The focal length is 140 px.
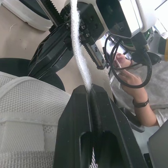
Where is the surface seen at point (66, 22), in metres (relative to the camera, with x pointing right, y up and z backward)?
(-0.018, 0.065, -0.146)

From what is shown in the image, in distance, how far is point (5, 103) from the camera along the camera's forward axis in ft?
0.29

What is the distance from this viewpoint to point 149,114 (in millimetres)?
753

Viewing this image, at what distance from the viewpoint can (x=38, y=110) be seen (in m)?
0.10

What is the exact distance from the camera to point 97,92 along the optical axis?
0.08 metres

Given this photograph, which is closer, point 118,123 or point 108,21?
point 118,123

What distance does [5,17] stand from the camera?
197 mm

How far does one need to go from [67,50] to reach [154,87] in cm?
81.9

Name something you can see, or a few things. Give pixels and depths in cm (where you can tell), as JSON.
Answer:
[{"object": "person", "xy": [145, 87]}, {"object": "white strap", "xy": [80, 60], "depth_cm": 8.9}]

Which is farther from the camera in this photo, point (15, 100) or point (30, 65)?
point (30, 65)

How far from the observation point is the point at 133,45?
0.524ft

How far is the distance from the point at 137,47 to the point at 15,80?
0.425ft

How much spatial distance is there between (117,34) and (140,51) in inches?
1.47

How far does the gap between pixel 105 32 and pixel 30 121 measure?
126 mm

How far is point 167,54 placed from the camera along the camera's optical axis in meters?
0.31

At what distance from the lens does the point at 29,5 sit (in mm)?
207

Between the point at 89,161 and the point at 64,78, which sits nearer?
the point at 89,161

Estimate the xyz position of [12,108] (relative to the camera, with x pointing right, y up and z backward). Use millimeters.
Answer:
(-48, -16, -89)
